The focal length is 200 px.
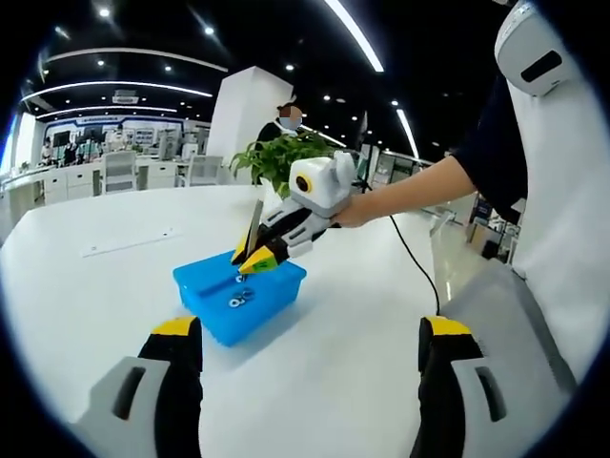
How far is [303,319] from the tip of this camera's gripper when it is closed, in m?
0.17

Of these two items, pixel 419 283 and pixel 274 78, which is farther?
pixel 274 78

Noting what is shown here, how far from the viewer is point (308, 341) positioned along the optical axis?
0.765 ft

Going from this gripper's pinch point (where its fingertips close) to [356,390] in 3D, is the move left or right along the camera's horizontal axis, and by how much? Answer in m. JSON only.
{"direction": "right", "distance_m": 0.050}

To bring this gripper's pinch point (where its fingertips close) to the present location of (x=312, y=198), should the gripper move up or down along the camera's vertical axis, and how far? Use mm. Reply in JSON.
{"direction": "up", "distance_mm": 97}

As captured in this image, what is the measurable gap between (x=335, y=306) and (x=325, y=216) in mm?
158

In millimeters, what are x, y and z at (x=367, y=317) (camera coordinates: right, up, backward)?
(96, -144, -298)

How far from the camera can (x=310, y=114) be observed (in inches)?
185.26

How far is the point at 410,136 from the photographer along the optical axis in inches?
170.37

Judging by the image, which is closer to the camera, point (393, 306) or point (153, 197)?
point (393, 306)

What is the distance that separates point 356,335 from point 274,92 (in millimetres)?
3900

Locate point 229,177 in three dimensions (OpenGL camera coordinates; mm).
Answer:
(-1208, 778, -2815)

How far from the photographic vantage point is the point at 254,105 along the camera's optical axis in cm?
283.4

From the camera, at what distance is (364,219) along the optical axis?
0.993 ft

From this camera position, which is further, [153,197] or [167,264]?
[153,197]

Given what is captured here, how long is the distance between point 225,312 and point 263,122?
139.91 inches

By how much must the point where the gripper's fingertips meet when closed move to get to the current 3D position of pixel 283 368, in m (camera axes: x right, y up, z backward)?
(-0.032, -0.097, -0.069)

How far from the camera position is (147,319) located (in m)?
0.18

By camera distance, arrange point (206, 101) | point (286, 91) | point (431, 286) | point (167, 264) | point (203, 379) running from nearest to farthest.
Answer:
1. point (203, 379)
2. point (167, 264)
3. point (431, 286)
4. point (286, 91)
5. point (206, 101)

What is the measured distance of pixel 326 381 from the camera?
0.578 ft

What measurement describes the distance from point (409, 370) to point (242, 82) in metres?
3.89

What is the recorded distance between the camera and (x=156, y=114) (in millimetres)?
3709

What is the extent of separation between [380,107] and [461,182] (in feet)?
14.71

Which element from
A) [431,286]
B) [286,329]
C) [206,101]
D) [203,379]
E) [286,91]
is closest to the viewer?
[203,379]

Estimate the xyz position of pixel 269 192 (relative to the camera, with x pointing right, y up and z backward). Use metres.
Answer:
(-0.155, 0.145, -0.768)

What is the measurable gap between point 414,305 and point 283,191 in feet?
1.75

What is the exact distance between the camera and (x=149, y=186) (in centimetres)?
188.6
